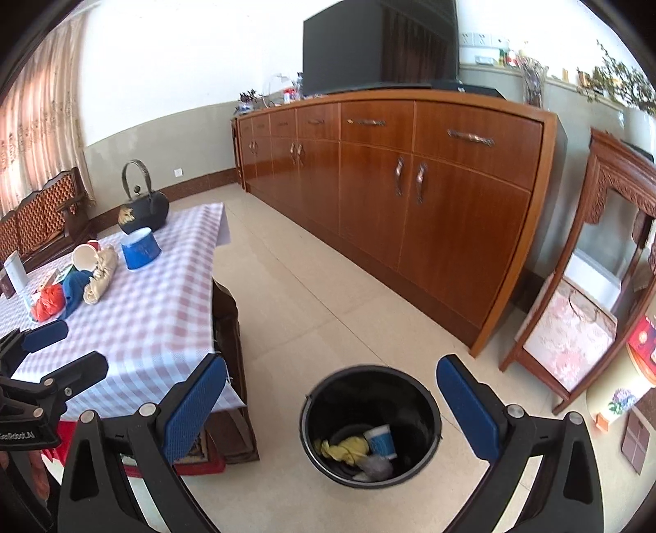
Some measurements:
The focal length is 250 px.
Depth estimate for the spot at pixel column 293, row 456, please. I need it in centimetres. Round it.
51 centimetres.
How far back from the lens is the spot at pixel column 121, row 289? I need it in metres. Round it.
0.32 metres.
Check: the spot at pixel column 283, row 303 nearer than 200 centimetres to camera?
Yes.
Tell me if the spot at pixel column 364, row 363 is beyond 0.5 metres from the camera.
Yes.
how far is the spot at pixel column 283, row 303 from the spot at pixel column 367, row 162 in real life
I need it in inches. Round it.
25 inches.
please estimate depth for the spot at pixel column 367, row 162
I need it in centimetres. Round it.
85 centimetres.
